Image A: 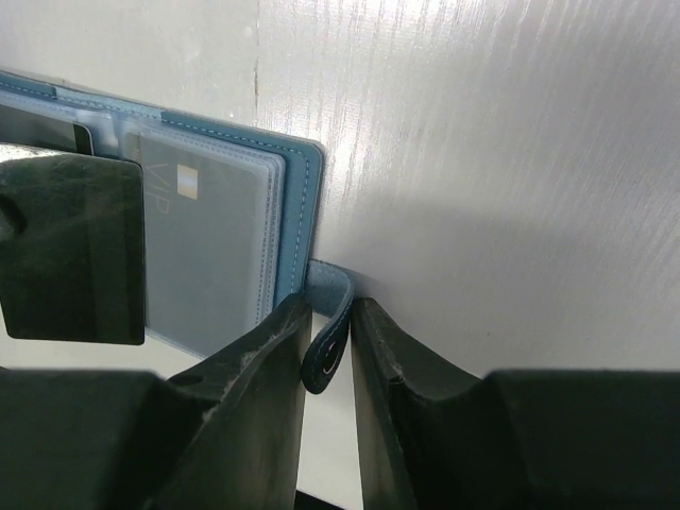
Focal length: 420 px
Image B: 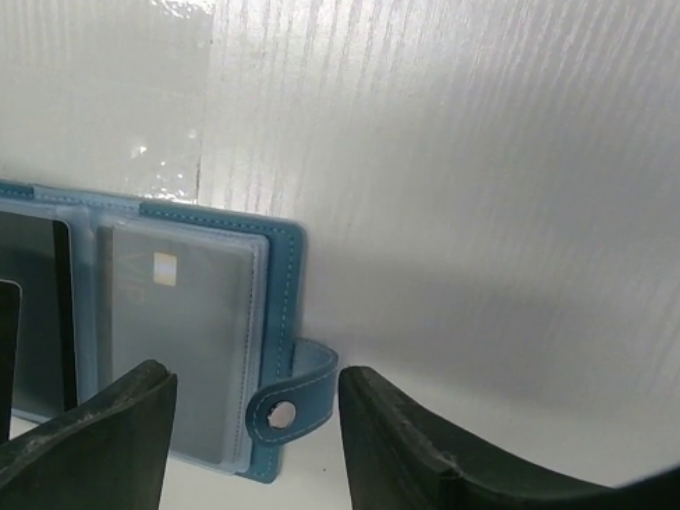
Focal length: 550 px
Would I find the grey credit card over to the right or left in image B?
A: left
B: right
A
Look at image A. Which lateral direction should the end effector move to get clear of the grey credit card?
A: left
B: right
B
